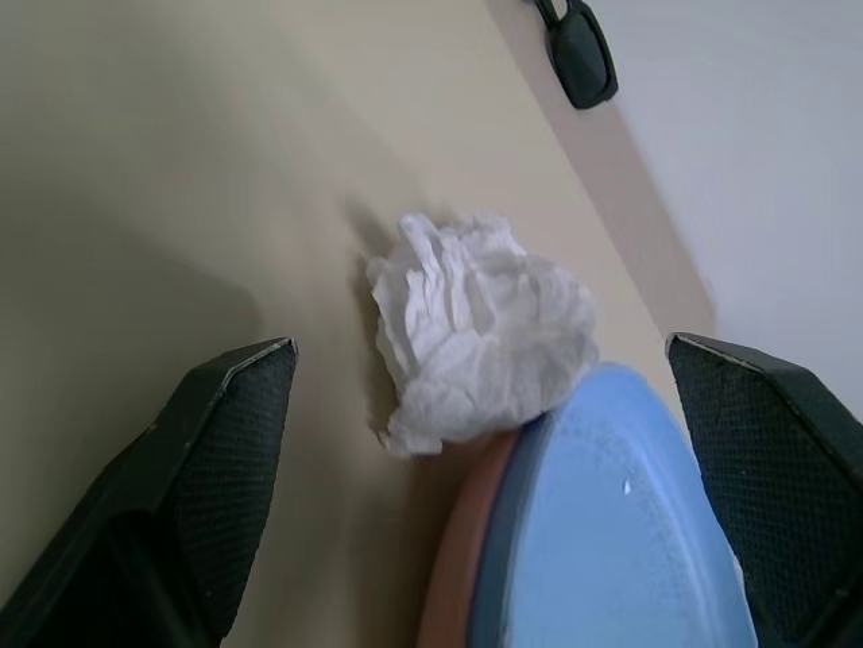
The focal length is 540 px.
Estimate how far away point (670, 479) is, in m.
0.23
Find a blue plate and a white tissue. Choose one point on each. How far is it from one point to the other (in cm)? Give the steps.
Blue plate: at (630, 563), depth ≈ 20.6 cm
White tissue: at (487, 344), depth ≈ 12.7 cm
Offset across the image ≈ 10.9 cm
Depth offset = 20.6 − 12.7 = 7.9 cm
Distance = √(offset across the image² + depth offset²) = √(10.9² + 7.9²) = 13.5 cm
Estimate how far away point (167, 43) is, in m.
0.12
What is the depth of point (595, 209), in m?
0.35
